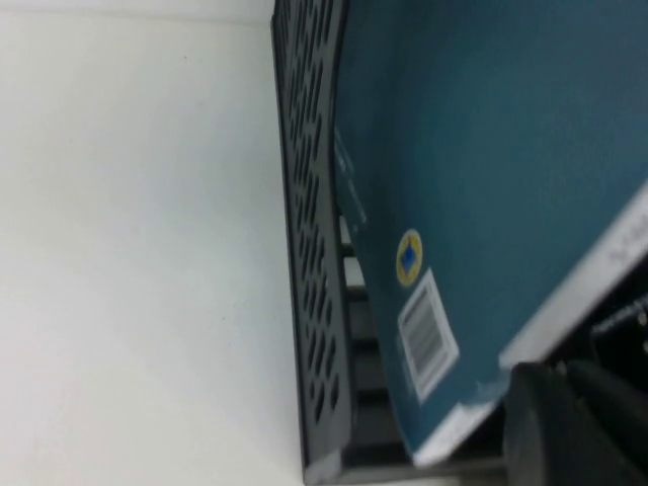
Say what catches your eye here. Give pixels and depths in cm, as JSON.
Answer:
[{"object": "perforated stand wall", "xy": [315, 263], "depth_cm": 27.4}]

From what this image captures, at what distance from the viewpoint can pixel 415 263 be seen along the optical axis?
0.21m

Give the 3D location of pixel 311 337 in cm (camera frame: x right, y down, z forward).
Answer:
(-0.4, 3.9, 27.8)

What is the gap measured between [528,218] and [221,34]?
310 mm

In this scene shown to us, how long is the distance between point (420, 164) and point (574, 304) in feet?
0.28

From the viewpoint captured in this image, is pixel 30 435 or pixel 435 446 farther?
pixel 30 435

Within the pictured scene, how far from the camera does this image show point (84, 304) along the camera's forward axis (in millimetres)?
313

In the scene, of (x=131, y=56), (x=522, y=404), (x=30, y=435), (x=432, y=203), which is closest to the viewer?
(x=522, y=404)

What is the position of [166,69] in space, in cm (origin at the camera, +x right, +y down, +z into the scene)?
(-9.7, -11.6, 39.0)

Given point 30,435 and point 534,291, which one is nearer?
point 534,291

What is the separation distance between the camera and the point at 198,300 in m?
0.33

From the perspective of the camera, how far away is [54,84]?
37.0 centimetres

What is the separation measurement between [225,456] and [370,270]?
0.391ft

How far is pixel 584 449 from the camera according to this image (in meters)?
0.08

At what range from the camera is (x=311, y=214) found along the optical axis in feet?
0.93

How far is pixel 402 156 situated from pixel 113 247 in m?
0.18

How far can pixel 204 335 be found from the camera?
1.038 ft

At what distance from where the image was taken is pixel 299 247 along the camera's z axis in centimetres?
31.5
